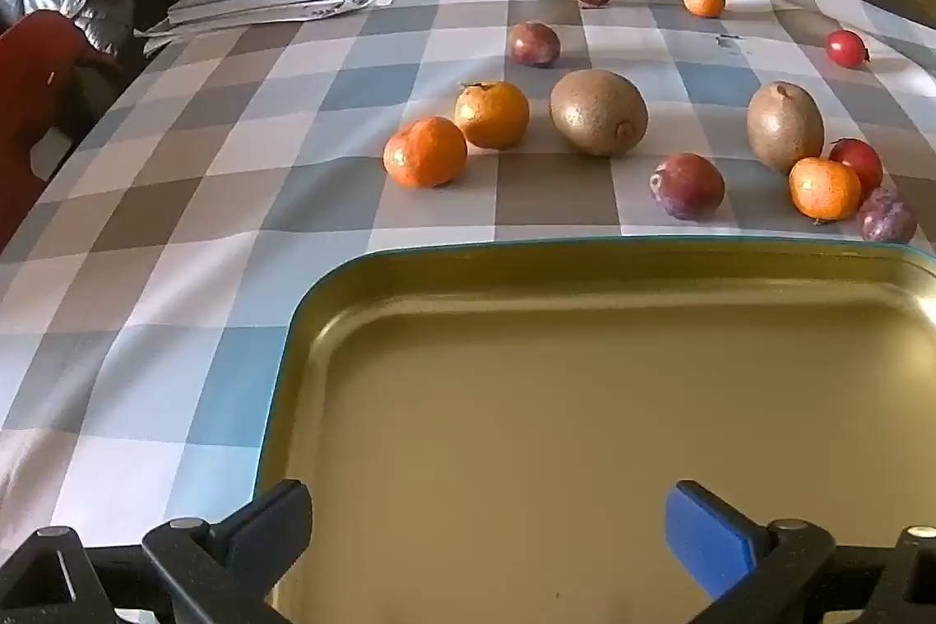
- To guide a person at the camera from the large orange at pixel (429, 152) to the kiwi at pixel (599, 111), do I say go left or right?
- right
- In a copy of this image mirrored top-to-bottom, is the kiwi to the left or right of the large orange at pixel (429, 152)?
- right
